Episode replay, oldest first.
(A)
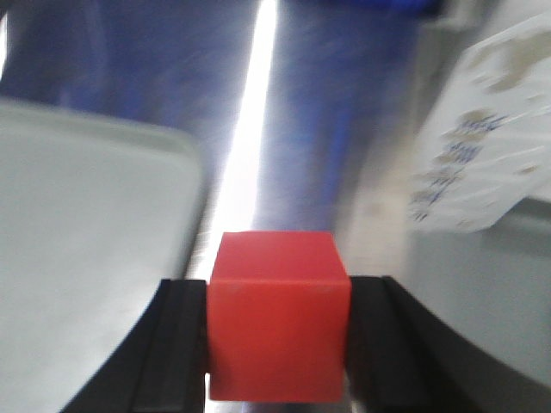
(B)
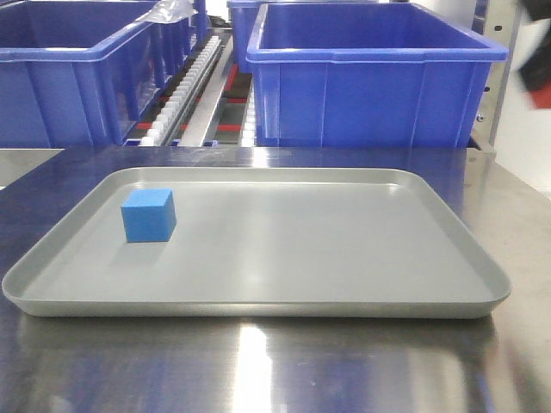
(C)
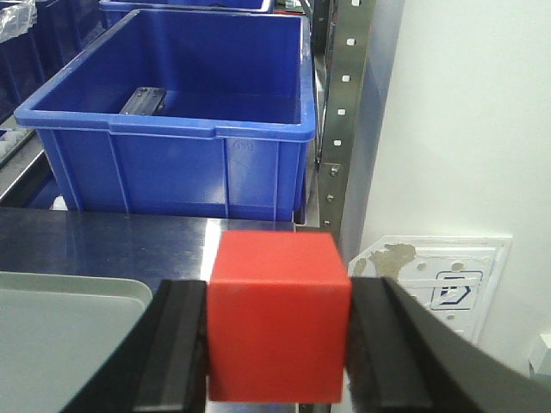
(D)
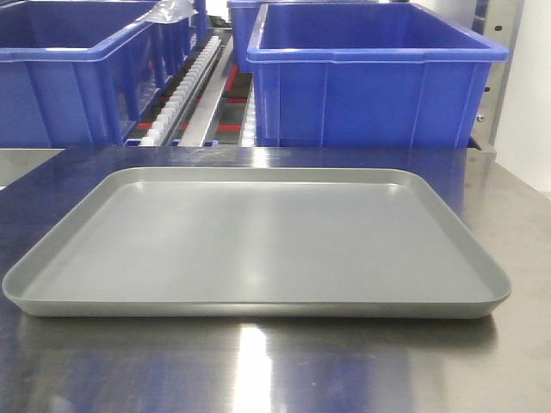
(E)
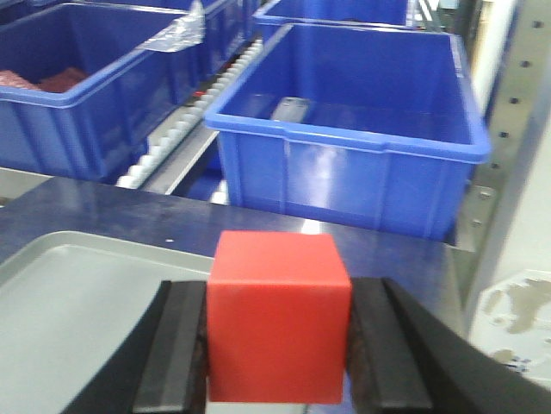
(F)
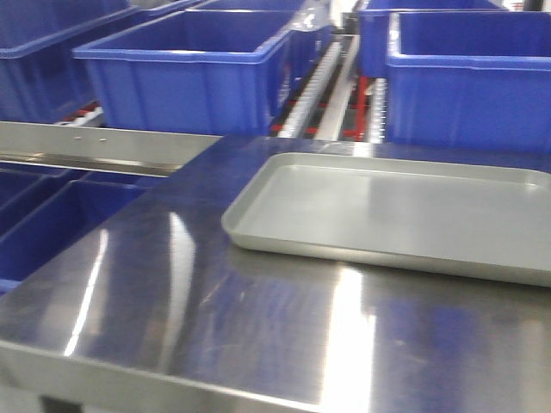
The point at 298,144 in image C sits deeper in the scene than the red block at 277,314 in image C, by 37.1 cm.
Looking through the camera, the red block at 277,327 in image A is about 10.4 cm away.
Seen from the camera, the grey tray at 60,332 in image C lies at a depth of 37.8 cm.
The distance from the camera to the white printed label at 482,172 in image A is 89.9 cm.
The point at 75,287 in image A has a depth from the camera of 24.4 cm.
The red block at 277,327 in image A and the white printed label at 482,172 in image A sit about 91.0 cm from each other.
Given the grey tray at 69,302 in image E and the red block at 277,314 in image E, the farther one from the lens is the grey tray.
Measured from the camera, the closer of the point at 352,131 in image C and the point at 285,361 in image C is the point at 285,361 in image C.
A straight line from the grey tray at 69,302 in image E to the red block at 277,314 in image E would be 38.7 cm long.
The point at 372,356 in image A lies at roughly 9.0 cm from the camera.
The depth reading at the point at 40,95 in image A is 29.2 cm.
